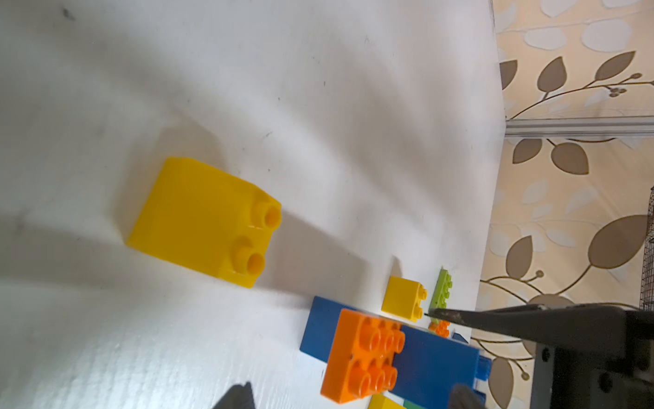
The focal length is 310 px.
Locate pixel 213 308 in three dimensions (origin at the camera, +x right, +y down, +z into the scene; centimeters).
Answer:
(-4.7, 4.1, 13.3)

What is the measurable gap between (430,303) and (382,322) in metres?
0.290

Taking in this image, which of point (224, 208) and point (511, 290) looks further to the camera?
point (511, 290)

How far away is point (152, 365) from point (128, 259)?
1.52 inches

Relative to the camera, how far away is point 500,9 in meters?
0.534

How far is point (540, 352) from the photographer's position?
18.5 cm

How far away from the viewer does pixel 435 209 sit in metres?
0.369

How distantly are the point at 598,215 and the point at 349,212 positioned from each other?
2.581ft

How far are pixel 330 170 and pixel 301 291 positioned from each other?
0.070m

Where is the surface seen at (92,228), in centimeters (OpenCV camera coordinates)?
(-6.9, 0.7, 9.8)

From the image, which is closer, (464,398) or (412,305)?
(464,398)

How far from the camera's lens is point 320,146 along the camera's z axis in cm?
18.1

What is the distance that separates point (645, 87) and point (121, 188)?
2.927 feet

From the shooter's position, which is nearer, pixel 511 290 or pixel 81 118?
pixel 81 118

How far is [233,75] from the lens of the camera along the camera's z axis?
0.132 m

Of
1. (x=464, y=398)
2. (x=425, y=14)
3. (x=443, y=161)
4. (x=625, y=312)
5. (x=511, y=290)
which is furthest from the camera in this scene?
(x=511, y=290)

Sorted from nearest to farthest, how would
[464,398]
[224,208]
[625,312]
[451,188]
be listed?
1. [464,398]
2. [224,208]
3. [625,312]
4. [451,188]

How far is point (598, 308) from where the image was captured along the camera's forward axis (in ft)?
0.489

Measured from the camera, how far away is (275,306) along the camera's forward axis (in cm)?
16.3

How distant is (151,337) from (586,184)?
92.9 centimetres

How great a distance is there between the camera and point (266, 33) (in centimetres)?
14.3

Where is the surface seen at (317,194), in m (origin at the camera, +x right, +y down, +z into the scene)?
(-0.005, -0.005, 0.183)

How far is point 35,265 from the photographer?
0.089 metres
